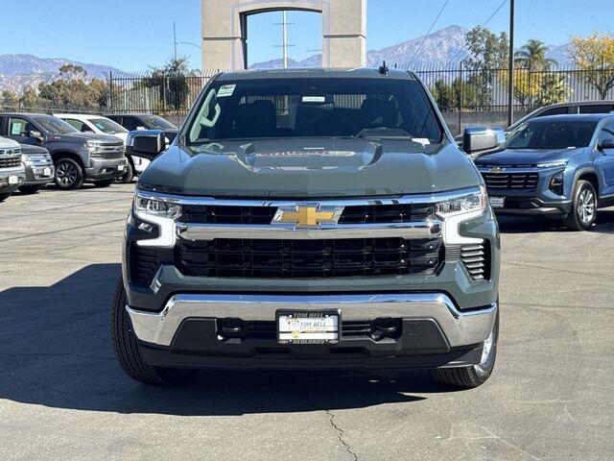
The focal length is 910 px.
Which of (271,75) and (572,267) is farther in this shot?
(572,267)

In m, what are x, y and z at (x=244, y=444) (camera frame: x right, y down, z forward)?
(-0.32, 1.09, 4.65)

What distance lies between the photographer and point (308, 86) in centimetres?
661

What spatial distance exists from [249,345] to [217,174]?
924 mm

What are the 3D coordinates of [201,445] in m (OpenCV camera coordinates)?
(-0.54, 1.10, 4.65)

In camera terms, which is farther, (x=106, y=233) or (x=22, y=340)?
(x=106, y=233)

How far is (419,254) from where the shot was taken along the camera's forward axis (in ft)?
15.3

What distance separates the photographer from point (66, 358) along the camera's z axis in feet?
20.7

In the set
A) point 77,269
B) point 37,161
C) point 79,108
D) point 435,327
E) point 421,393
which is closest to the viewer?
point 435,327

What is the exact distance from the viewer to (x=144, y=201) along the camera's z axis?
4.94 m

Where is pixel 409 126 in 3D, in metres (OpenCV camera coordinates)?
(0.71, -0.72, 6.27)

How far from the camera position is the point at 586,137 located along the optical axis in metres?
13.8

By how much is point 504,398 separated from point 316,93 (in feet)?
8.34

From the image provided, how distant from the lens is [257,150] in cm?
549

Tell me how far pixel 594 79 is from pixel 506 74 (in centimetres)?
1086

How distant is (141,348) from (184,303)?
52 cm

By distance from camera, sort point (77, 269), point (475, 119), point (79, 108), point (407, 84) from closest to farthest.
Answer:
point (407, 84) < point (77, 269) < point (475, 119) < point (79, 108)

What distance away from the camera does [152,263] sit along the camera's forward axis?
189 inches

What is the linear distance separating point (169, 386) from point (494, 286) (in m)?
2.11

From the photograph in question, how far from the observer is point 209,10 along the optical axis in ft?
139

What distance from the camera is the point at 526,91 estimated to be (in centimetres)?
4041

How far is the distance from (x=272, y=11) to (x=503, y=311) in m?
37.0

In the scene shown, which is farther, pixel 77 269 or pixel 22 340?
pixel 77 269
